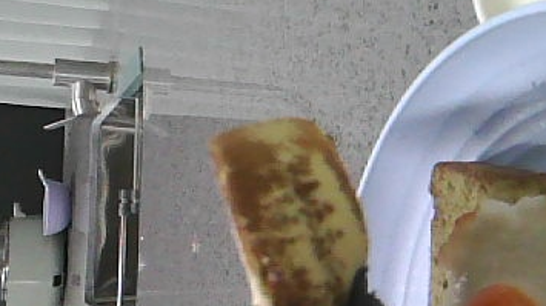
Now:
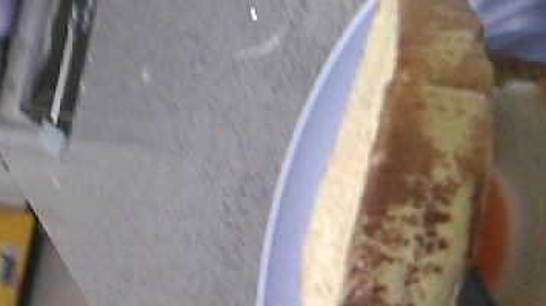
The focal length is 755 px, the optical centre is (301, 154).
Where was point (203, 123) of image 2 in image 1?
hidden
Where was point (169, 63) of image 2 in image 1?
[214, 231]
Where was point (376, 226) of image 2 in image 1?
moved
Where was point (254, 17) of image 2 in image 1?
hidden
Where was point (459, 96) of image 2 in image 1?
moved
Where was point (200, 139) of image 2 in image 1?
hidden
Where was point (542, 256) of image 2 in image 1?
out of view
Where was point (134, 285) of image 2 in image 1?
out of view
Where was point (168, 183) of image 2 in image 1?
out of view
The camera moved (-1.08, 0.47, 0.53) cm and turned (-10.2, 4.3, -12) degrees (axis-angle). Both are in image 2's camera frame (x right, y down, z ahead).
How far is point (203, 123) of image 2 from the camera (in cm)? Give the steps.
Match in image 1: hidden, so can't triangulate
Estimated depth ≈ 45.8 cm
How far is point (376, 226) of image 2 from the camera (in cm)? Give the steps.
Match in image 1: it moved, so can't triangulate
Estimated depth ≈ 11.3 cm
